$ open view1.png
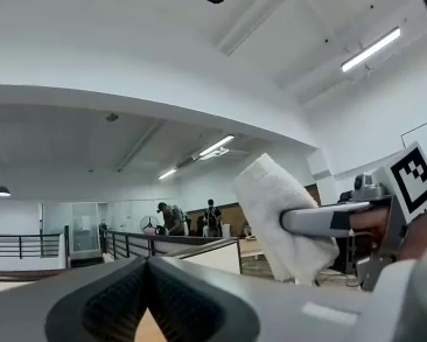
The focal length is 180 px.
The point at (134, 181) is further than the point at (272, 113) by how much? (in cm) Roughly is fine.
284
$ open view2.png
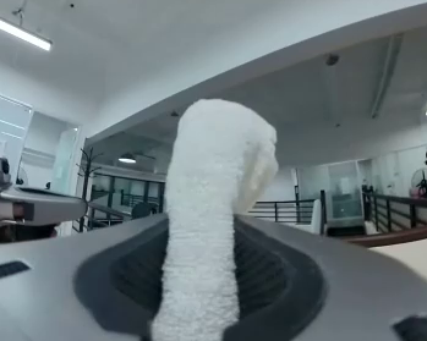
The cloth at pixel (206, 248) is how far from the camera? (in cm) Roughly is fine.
9
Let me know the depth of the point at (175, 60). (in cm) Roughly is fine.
166
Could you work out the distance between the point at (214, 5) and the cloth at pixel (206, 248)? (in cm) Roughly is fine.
222
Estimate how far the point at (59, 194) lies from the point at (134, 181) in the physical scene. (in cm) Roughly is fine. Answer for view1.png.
258
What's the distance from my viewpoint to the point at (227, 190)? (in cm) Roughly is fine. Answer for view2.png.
10
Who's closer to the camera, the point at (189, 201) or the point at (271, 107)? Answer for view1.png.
point at (271, 107)
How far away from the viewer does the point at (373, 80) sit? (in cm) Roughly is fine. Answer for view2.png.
276
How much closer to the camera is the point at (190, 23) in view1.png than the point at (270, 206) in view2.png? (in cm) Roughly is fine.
411
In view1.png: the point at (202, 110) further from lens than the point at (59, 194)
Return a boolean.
false
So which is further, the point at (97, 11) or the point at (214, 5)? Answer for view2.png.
point at (97, 11)
